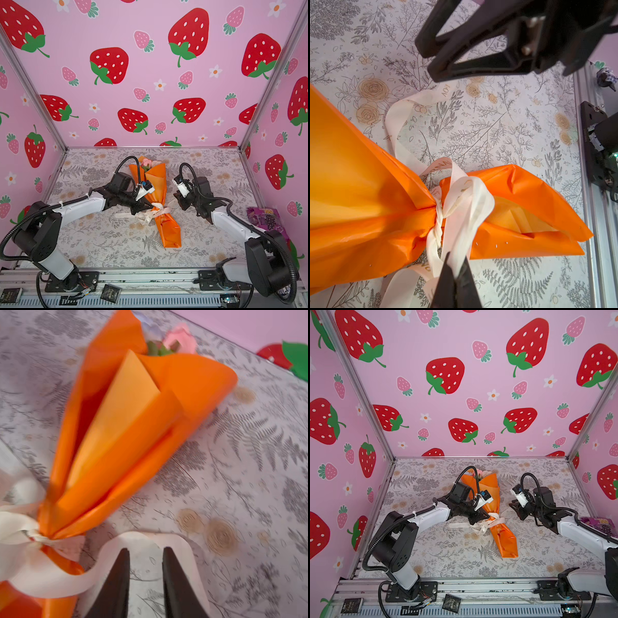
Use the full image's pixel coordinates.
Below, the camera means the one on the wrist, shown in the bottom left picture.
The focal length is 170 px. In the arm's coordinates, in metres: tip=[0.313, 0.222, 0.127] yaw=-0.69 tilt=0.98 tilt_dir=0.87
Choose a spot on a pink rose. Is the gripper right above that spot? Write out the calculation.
Pink rose: pixel (180, 337)
Spot straight below the gripper: (142, 561)
Gap right in the picture ~ 0.053 m
Gap up in the picture ~ 0.268 m
Picture right, in the arm's axes = (cos(yaw), sin(yaw)) = (cos(-0.69), sin(-0.69)) = (0.771, -0.637)
Picture up, in the arm's axes = (-sin(yaw), cos(yaw)) = (0.637, 0.771)
Move = gap right * picture right + gap up * picture up = 0.053 * (0.771, -0.637) + 0.268 * (0.637, 0.771) = (0.212, 0.173) m
Goal = tip + move = (0.313, 0.222) + (0.212, 0.173) = (0.525, 0.395) m
Distance to move = sqrt(0.212**2 + 0.173**2) = 0.274 m
Lined up (within 0.02 m)? 0.274 >= 0.02, so no
